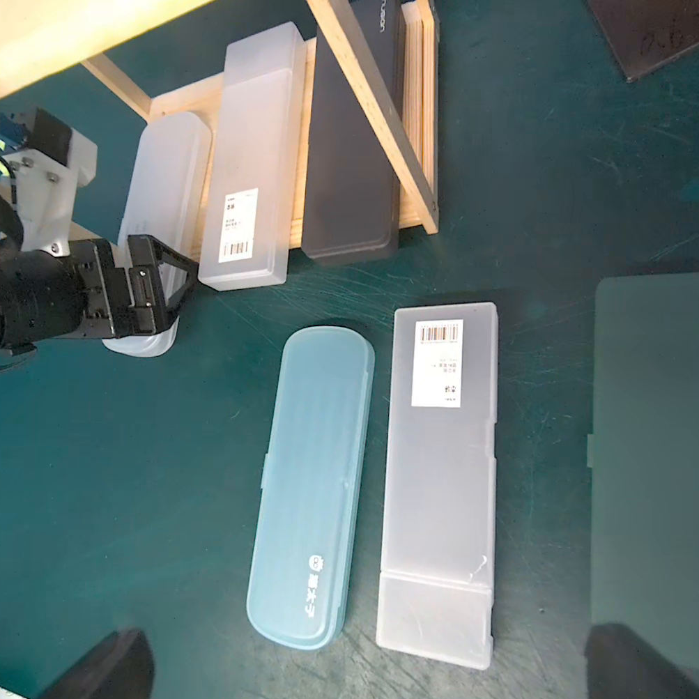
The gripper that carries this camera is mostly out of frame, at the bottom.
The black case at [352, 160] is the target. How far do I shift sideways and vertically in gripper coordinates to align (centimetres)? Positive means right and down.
(-0.7, -7.8)
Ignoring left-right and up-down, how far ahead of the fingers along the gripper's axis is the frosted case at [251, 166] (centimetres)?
36.2
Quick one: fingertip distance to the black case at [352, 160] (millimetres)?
336
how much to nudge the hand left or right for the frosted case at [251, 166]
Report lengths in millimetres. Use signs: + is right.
-91
